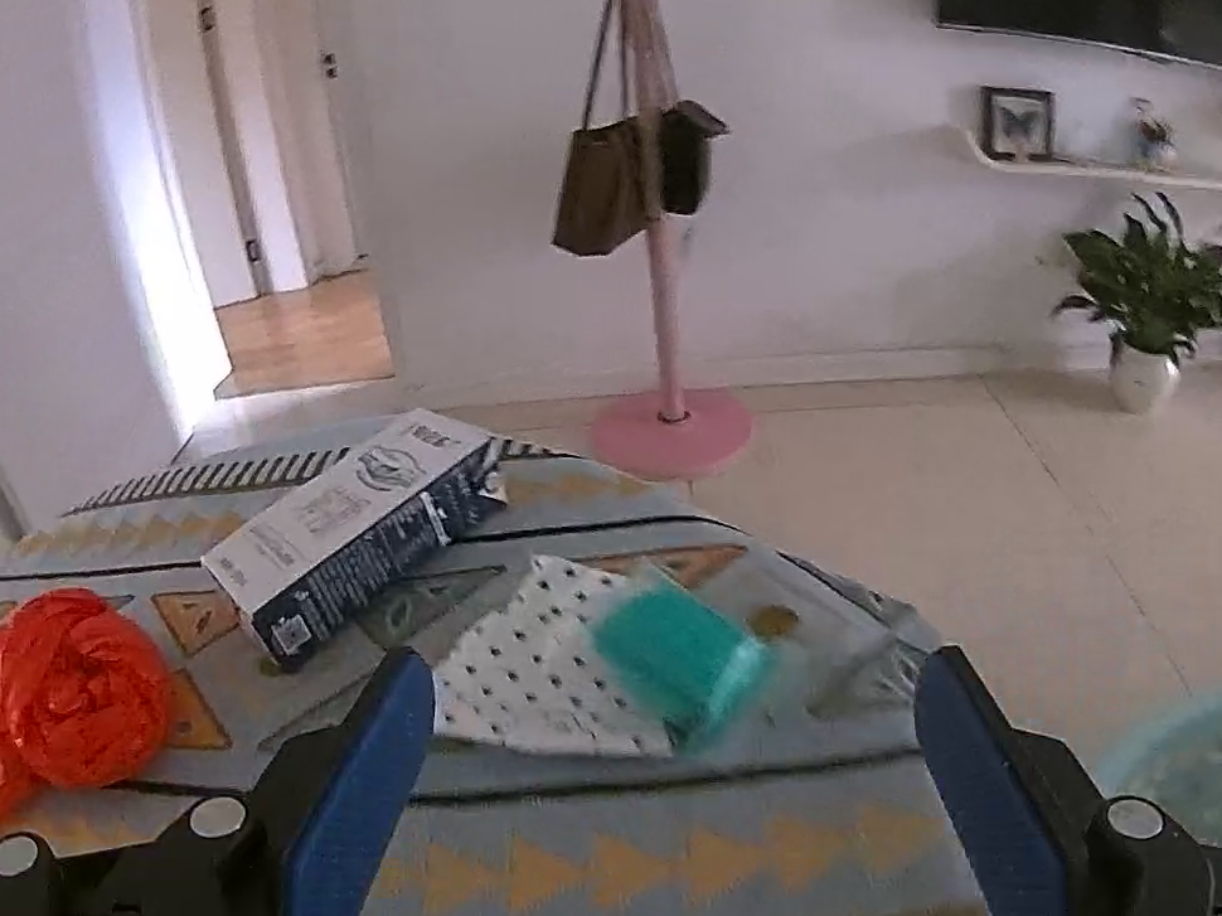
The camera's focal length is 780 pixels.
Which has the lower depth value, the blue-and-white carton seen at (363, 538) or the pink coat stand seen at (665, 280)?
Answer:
the blue-and-white carton
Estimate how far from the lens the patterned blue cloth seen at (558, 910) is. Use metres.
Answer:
0.195 m
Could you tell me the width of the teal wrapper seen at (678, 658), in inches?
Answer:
2.0 in
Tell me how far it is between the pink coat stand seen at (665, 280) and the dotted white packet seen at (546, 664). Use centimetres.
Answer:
138.9 cm
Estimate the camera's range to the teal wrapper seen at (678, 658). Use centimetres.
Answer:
23.5 cm
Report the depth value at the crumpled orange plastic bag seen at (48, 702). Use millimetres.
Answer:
212 mm
